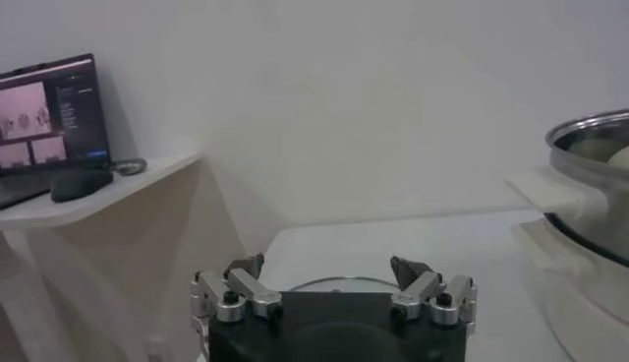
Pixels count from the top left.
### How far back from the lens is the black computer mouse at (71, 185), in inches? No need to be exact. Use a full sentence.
The black computer mouse at (71, 185) sits 21in from the camera.

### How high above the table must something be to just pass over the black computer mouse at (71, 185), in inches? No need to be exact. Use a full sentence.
The top of the black computer mouse at (71, 185) is 10in above the table.

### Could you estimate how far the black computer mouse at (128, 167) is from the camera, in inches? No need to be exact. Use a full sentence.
The photo places the black computer mouse at (128, 167) at a depth of 25in.

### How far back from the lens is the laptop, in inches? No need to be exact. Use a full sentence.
In this image, the depth of the laptop is roughly 30in.

